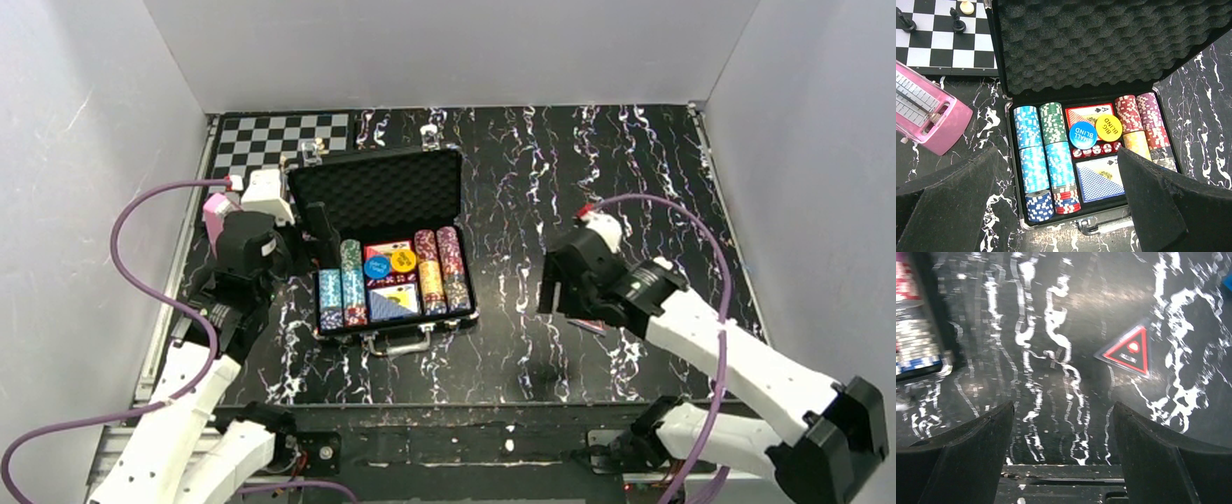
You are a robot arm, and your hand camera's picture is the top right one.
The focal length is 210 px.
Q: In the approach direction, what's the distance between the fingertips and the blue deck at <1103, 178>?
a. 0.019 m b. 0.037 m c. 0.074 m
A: c
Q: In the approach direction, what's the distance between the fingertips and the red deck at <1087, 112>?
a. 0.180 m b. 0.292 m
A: a
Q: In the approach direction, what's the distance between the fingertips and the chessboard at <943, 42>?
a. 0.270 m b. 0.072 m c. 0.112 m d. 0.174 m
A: a
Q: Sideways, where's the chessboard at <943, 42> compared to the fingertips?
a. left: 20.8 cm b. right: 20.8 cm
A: a
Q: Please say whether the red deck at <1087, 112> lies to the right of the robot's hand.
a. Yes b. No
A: a
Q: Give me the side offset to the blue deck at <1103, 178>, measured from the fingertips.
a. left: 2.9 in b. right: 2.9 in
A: b
